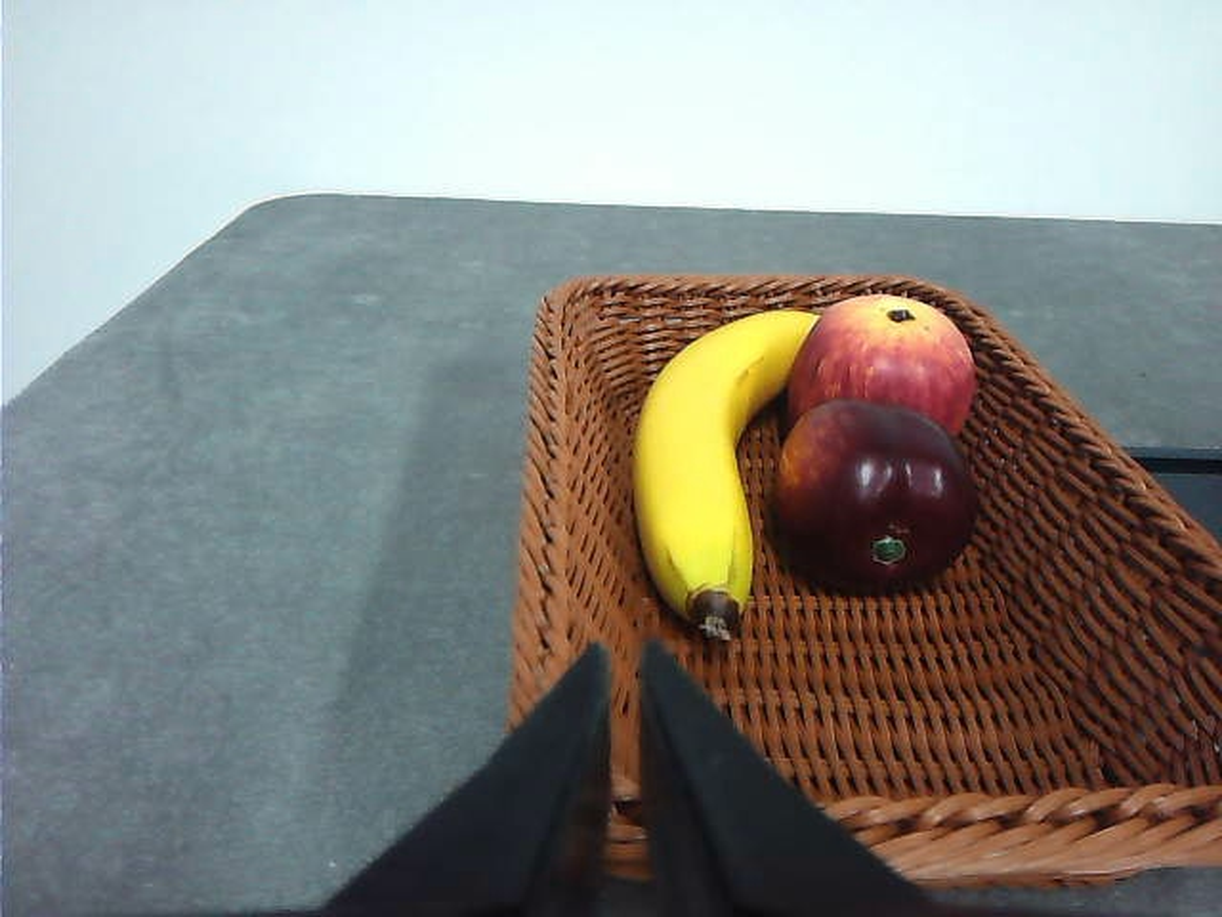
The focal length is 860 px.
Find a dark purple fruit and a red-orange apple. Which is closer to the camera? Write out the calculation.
Dark purple fruit: at (875, 491), depth ~ 27.0 cm
Red-orange apple: at (875, 348), depth ~ 31.9 cm
Depths: 27.0 < 31.9
Closer to the camera: dark purple fruit
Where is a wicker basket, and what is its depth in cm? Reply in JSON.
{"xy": [1007, 721], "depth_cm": 25.4}
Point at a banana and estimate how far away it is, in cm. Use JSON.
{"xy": [694, 524], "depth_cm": 27.0}
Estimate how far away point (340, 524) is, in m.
0.335
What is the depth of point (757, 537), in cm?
32.0
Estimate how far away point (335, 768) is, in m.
0.243
